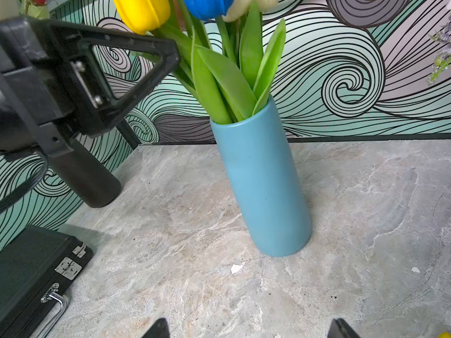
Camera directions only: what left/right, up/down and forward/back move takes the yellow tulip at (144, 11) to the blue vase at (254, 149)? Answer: Right: 78 mm, down: 69 mm, forward: 89 mm
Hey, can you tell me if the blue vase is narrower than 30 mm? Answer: No
